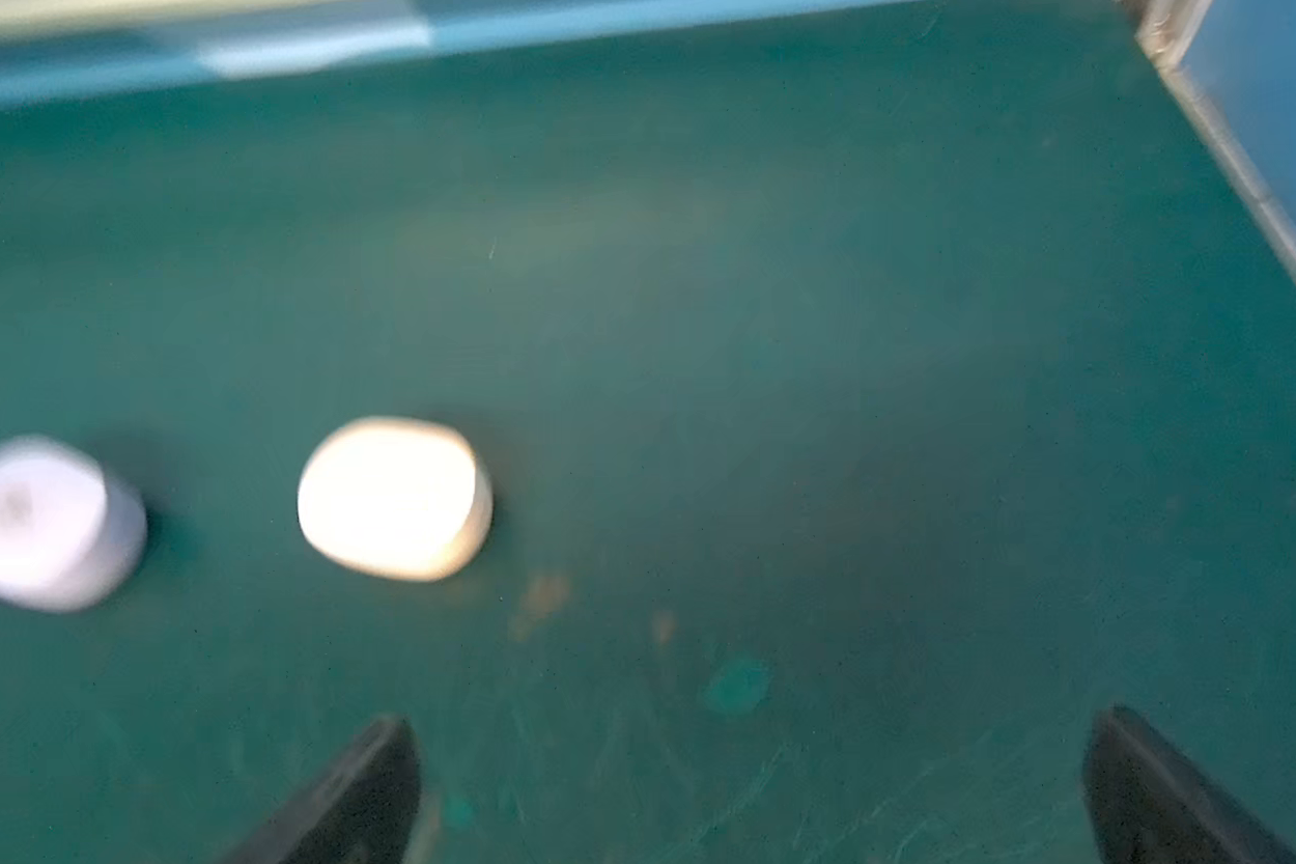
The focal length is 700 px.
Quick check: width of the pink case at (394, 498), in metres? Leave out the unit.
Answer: 0.062
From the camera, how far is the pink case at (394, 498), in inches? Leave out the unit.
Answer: 8.7
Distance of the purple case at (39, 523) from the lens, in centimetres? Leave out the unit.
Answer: 22.6
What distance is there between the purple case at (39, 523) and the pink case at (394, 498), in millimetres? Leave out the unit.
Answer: 117
